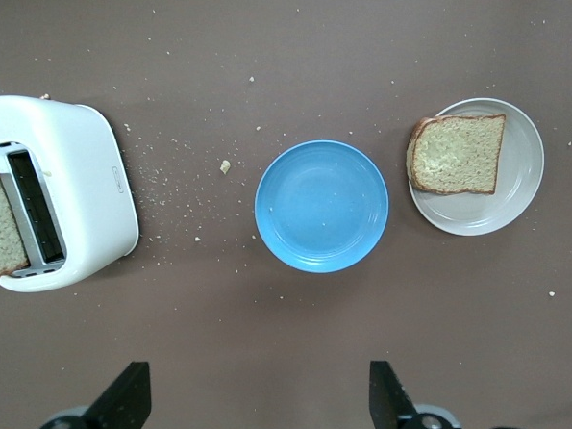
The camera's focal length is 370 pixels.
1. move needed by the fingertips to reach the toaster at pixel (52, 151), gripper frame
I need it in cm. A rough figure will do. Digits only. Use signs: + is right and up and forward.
(-24, 12, 25)
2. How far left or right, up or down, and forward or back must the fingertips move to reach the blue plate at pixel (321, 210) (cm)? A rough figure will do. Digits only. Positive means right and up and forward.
(7, 5, 41)
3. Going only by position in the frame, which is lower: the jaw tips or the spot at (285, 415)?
the spot at (285, 415)
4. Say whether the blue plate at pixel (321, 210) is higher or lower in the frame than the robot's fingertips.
higher
